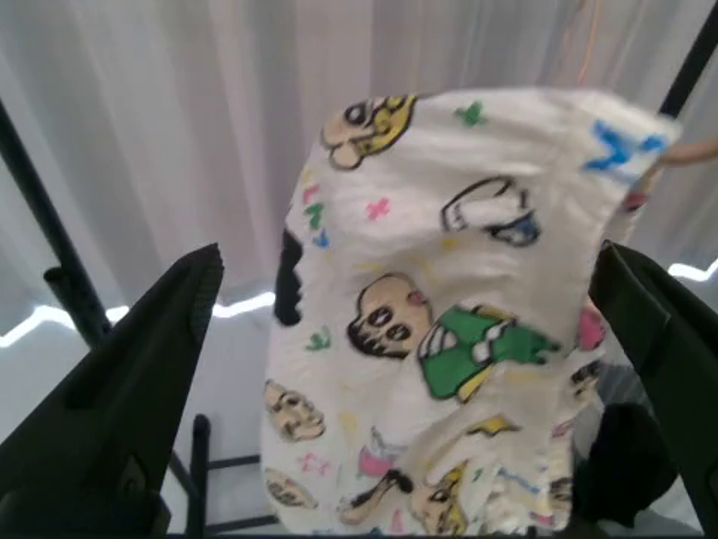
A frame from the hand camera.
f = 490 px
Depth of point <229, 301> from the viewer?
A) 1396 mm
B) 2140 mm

A

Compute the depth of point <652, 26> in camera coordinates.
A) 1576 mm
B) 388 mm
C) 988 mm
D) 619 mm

C

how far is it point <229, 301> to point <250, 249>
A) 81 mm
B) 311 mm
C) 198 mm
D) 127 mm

C

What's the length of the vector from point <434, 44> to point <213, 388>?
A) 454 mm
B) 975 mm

B

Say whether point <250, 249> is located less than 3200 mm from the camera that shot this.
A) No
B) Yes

B

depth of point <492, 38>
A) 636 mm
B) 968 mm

B

